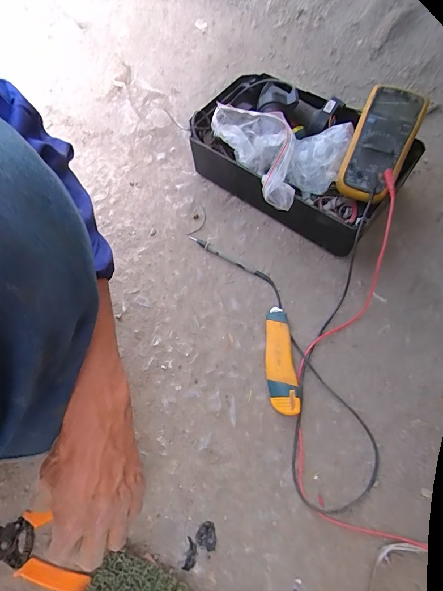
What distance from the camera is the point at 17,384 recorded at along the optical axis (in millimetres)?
153

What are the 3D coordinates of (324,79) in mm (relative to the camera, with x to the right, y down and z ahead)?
(237, -494, 793)

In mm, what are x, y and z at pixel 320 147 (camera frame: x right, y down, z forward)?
(162, -243, 568)

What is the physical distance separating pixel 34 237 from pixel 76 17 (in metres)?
1.136

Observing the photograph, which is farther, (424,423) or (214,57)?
(214,57)

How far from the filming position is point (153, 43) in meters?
0.866

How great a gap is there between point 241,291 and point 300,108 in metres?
0.351

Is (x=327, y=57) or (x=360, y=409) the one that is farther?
(x=327, y=57)

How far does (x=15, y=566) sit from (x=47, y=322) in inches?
16.58

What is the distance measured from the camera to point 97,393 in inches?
12.34

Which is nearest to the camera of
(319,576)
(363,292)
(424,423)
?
(319,576)

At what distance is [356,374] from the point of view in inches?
19.21

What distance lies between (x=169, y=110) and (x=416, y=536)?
82.7 cm

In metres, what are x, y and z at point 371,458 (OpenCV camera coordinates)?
(0.192, 0.208, 0.442)

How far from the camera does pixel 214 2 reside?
917 mm

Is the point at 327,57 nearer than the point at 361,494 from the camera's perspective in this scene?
No

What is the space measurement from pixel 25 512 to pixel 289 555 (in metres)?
0.321

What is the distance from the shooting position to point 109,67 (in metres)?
0.833

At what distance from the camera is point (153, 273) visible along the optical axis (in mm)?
578

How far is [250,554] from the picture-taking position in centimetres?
40.4

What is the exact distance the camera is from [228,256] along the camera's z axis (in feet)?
1.892

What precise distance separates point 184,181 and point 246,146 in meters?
0.158

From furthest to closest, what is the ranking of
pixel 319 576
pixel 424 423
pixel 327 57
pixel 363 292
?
pixel 327 57
pixel 363 292
pixel 424 423
pixel 319 576
